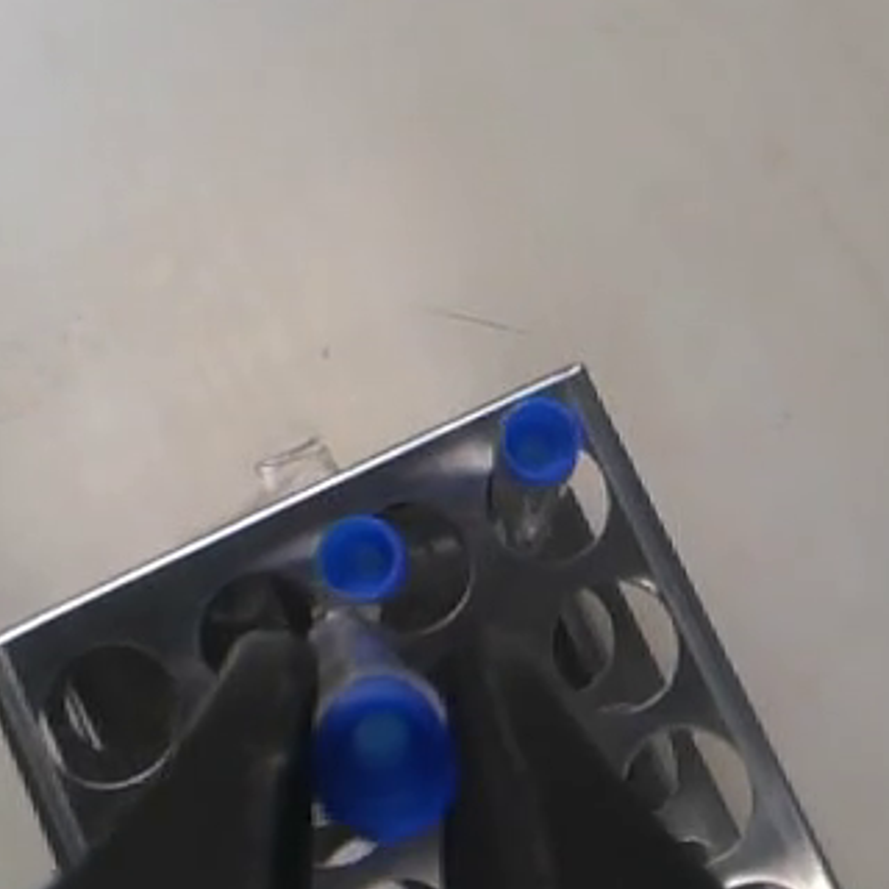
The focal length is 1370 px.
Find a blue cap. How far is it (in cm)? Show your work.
Pixel: (540, 431)
Edges: (541, 398), (541, 484)
Apparent span = 484 − 398 = 86 px
Actual span ≈ 1.2 cm
Distance from the camera = focal length × actual span / apparent span = 1370 × 1.2 / 86 = 19.1 cm
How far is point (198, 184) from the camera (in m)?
0.32
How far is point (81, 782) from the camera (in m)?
0.21
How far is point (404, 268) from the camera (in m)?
0.32
